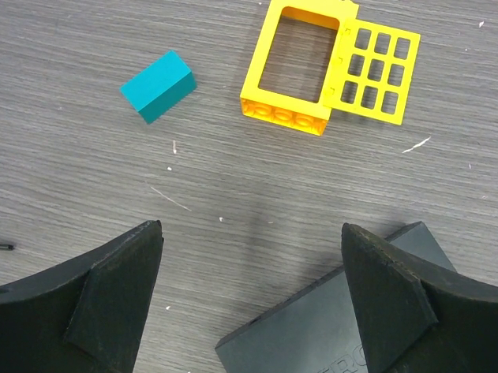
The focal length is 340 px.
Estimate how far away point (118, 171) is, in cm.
26.1
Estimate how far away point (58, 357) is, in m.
0.073
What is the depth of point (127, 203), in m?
0.255
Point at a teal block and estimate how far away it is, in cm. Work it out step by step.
Location: (164, 83)
Edge pixels: (133, 107), (186, 65)
Apparent size = sqrt((186 - 133)**2 + (107 - 65)**2) = 68 px
Actual size ~ 4.9 cm
Depth = focal length * actual size / apparent size = 340 * 4.9 / 68 = 24.5 cm
